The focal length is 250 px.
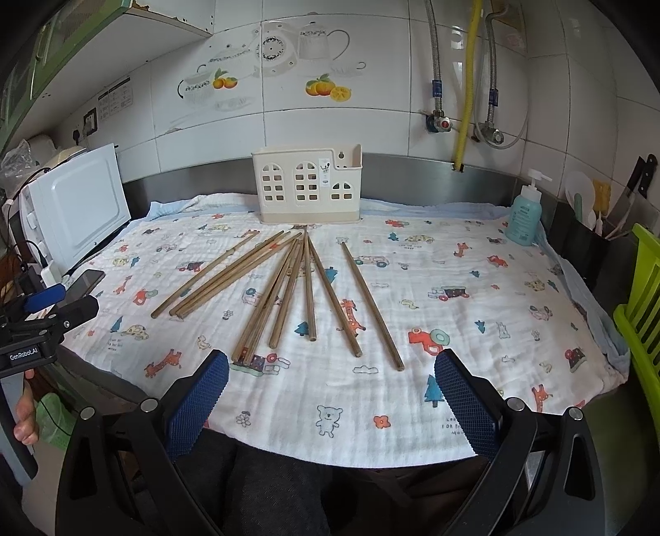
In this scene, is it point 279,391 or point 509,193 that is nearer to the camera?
point 279,391

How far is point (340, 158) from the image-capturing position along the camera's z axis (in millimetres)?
444

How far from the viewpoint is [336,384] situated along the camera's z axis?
0.671 ft

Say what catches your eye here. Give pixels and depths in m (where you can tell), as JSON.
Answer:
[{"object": "knife rack", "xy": [584, 239]}, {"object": "teal soap bottle", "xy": [524, 214], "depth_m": 0.385}, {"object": "green rack", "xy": [644, 305]}]

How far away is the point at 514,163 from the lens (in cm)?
47.9

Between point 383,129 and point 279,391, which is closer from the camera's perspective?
point 279,391

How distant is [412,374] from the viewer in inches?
8.20

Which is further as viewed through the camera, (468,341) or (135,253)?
(135,253)

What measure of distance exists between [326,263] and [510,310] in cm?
26.0

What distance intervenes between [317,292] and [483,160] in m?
0.536

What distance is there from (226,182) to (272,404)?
540 mm

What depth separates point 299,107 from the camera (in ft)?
1.537

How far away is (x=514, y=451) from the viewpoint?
0.041 m

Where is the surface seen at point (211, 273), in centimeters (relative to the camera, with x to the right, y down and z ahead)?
(-17.1, -1.0, 34.3)

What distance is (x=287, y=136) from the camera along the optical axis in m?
0.509

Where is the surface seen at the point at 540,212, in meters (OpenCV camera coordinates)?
(0.429, -0.138, 0.368)

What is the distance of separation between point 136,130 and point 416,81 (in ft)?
2.458

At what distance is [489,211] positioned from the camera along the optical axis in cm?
51.7
